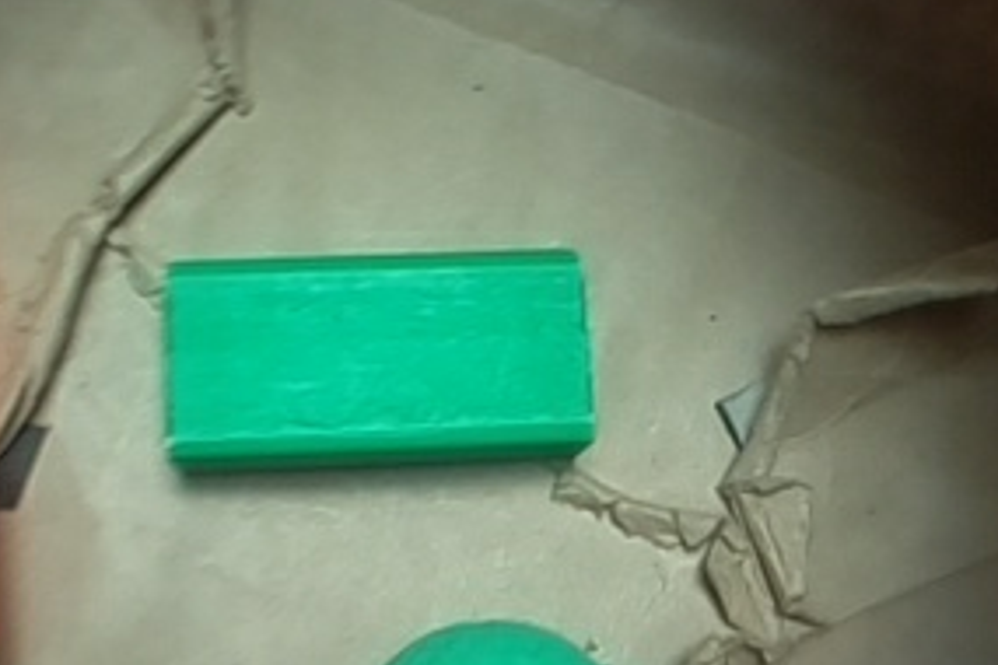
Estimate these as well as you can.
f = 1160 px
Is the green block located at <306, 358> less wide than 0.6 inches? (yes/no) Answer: no
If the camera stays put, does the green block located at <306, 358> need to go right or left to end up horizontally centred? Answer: right
